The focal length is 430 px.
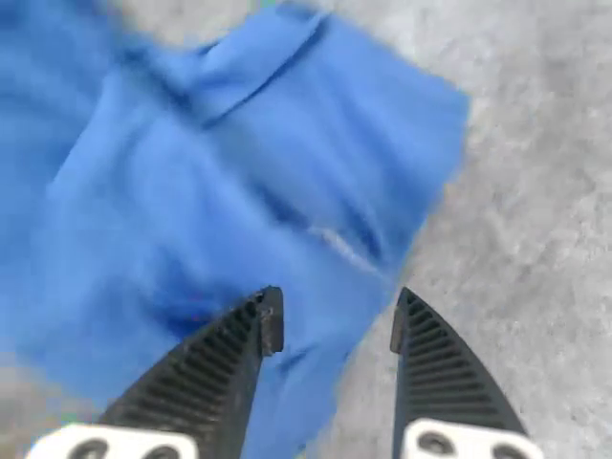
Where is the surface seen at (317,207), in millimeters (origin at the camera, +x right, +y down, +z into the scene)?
(1, -10, 189)

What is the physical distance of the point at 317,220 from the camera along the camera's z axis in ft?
0.625

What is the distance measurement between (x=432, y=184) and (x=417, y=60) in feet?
0.171

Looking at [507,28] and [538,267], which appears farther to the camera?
[538,267]

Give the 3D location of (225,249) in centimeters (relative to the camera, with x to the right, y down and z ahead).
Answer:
(-3.9, 0.8, 18.5)

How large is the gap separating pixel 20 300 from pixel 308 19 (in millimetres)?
163

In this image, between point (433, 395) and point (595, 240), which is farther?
point (595, 240)

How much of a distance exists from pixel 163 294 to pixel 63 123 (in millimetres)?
79

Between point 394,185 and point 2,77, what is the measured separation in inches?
6.30

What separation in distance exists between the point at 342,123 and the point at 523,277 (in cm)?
11.6

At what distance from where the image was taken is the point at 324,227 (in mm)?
191

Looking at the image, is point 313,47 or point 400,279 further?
point 400,279

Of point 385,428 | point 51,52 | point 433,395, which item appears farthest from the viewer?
point 385,428

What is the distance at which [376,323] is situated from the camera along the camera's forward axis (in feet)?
0.680

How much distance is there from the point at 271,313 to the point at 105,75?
0.383 feet

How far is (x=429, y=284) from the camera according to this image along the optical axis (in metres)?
0.205

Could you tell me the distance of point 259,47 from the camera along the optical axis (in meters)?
0.170

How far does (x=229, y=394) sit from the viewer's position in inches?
3.47

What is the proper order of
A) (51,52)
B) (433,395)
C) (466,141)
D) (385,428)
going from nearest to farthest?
1. (433,395)
2. (51,52)
3. (466,141)
4. (385,428)

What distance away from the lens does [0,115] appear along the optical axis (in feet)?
0.539

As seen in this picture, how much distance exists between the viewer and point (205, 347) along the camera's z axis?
100 mm

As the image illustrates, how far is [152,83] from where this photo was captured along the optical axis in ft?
0.551

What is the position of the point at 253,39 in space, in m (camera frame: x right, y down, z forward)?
(-0.024, -0.074, 0.169)
